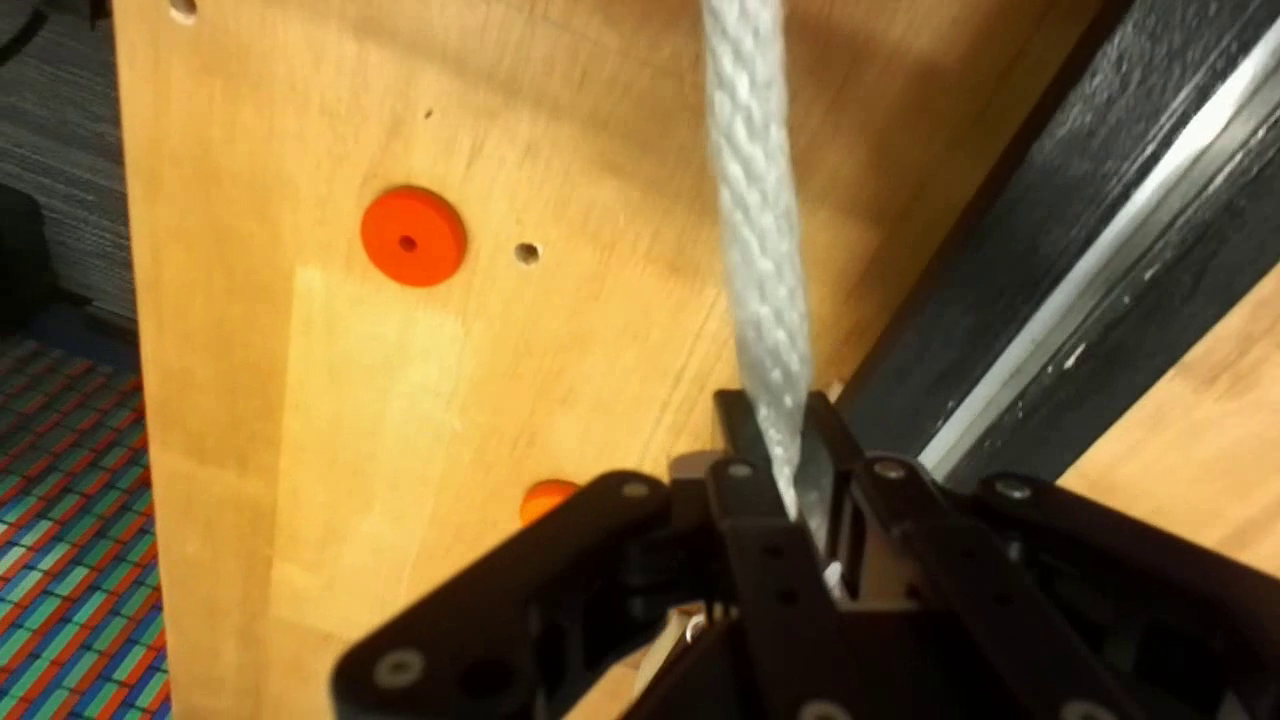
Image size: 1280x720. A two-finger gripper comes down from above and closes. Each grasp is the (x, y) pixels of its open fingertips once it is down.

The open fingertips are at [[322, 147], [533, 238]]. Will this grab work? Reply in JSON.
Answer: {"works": false, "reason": "slips"}

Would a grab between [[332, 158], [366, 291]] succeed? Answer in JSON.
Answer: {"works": false, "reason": "slips"}

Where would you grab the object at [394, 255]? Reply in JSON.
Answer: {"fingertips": [[351, 179], [478, 289]]}

